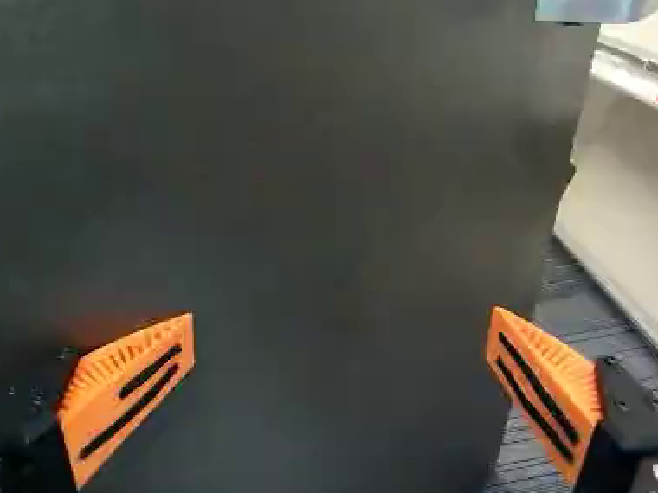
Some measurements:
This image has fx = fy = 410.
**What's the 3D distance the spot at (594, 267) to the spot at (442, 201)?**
Straight-line distance, the spot at (594, 267) to the spot at (442, 201): 1215 mm.

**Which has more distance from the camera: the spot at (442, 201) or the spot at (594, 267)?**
Out of the spot at (594, 267) and the spot at (442, 201), the one further from the camera is the spot at (594, 267).

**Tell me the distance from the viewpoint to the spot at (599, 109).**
From the viewpoint of this photo, the spot at (599, 109) is 1441 mm away.

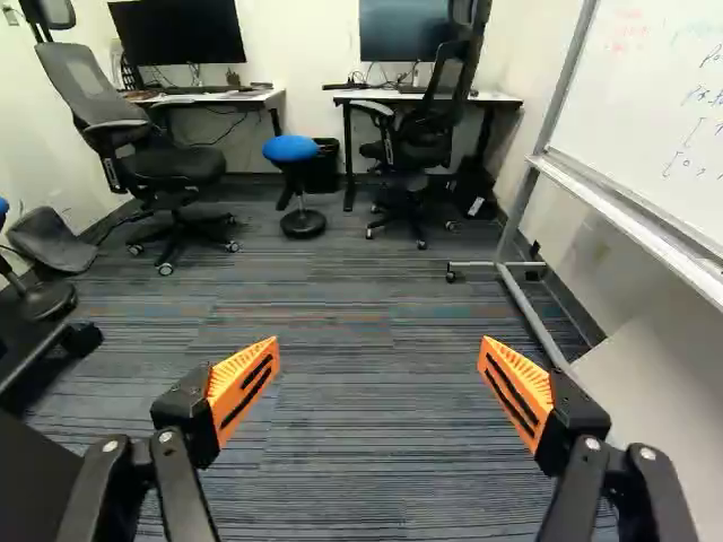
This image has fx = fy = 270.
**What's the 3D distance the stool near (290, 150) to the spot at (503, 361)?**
Straight-line distance, the stool near (290, 150) to the spot at (503, 361): 1660 mm.

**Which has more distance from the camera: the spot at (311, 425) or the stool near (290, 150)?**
Out of the stool near (290, 150) and the spot at (311, 425), the one further from the camera is the stool near (290, 150).

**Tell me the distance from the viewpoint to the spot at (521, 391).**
From the viewpoint of this photo, the spot at (521, 391) is 133 mm away.

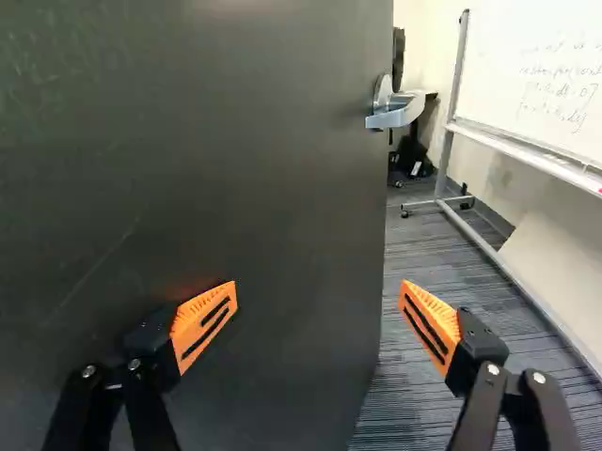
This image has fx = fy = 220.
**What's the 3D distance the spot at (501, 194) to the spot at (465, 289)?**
Straight-line distance, the spot at (501, 194) to the spot at (465, 289): 774 mm.

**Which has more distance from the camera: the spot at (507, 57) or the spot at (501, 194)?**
Out of the spot at (501, 194) and the spot at (507, 57), the one further from the camera is the spot at (501, 194).

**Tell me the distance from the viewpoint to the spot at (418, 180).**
From the viewpoint of this photo, the spot at (418, 180) is 2372 mm away.

